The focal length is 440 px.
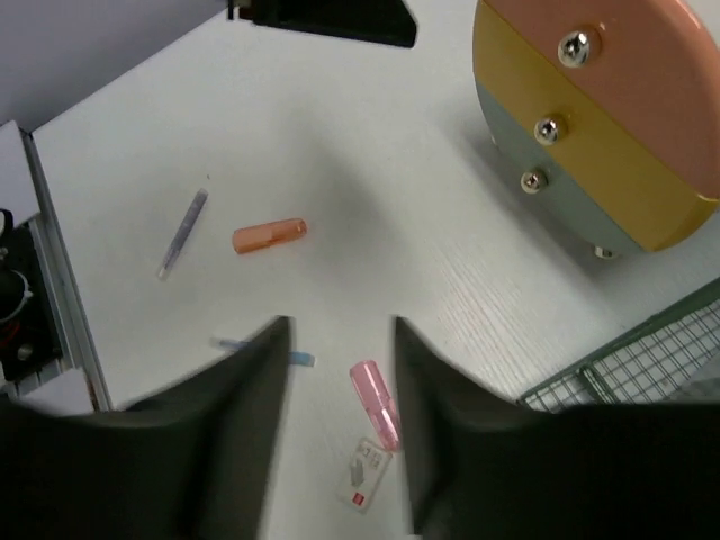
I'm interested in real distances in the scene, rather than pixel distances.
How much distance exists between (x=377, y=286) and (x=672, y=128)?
0.282 m

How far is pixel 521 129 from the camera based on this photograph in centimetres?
37.6

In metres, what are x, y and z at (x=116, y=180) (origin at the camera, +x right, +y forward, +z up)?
(-0.326, 0.584, 0.128)

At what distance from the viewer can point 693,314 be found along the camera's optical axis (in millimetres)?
384

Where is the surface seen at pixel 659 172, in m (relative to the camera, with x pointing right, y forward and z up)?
(0.181, 0.264, 0.063)

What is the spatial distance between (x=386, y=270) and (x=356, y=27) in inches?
10.70

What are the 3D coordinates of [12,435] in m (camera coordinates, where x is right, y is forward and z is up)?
(-0.026, 0.033, -0.012)

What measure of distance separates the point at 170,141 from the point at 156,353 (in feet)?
0.935

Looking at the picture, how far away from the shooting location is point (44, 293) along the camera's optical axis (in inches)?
21.24

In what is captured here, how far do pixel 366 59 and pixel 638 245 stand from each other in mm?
398

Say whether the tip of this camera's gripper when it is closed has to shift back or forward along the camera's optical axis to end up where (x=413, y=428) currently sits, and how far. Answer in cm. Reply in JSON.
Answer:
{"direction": "back", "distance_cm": 6.1}

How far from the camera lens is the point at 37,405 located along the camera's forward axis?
49.2 cm

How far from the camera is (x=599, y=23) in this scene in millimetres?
241

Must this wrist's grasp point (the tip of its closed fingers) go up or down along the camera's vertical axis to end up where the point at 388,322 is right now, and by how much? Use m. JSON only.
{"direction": "down", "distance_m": 0.029}

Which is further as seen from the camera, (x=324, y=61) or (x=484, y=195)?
(x=324, y=61)

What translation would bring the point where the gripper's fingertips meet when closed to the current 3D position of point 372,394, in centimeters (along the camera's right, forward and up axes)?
(1.8, 26.5, -9.4)

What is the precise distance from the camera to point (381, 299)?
452 mm

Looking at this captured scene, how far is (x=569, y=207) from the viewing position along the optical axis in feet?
1.244

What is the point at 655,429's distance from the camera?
3.3 centimetres

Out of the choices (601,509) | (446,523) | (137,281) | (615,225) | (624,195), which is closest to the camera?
(601,509)

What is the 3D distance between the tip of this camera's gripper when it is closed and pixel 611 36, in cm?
22.6

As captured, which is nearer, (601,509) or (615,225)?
(601,509)

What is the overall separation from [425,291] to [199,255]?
0.877 ft

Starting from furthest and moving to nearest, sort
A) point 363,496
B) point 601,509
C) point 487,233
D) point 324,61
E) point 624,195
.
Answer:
1. point 324,61
2. point 487,233
3. point 363,496
4. point 624,195
5. point 601,509

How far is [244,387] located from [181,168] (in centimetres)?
54.7

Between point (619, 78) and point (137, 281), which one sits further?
point (137, 281)

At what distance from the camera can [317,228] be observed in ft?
1.621
